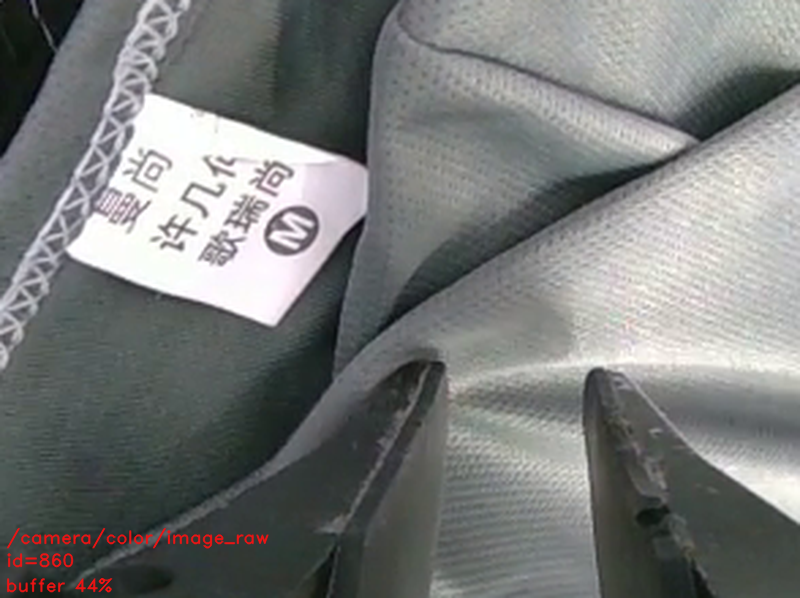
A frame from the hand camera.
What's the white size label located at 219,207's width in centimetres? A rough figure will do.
3
